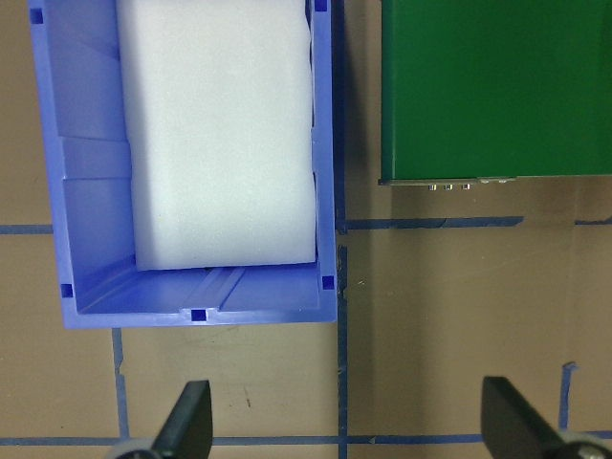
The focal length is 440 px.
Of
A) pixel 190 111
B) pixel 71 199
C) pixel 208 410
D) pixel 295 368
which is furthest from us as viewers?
pixel 295 368

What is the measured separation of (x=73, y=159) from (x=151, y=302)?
125mm

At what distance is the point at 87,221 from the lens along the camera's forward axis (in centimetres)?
35.0

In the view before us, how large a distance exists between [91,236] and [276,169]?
16.9 cm

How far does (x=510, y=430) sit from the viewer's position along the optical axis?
0.395 ft

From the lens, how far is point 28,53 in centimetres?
43.2

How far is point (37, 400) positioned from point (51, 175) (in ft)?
1.024

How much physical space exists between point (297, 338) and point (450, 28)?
0.329 metres

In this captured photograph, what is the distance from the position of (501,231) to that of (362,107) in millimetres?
189

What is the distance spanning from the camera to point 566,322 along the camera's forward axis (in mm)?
464

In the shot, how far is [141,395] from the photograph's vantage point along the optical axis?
0.490m

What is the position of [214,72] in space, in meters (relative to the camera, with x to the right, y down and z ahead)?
(-0.087, -0.144, 0.405)

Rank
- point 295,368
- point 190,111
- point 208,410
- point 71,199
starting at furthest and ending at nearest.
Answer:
1. point 295,368
2. point 190,111
3. point 71,199
4. point 208,410

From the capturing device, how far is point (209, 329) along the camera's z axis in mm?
475

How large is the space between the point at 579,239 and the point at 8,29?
0.606 m

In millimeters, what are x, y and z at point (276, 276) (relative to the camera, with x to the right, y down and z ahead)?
(-31, 43, 407)

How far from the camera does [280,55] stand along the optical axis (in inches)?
15.81

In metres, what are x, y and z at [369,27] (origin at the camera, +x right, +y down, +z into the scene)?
(0.057, -0.193, 0.421)

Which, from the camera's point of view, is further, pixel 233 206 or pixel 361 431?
pixel 361 431

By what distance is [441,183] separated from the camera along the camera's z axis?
0.374 meters

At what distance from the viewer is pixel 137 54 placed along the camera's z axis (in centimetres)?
40.3

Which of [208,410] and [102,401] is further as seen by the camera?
[102,401]

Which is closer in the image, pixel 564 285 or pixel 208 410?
pixel 208 410
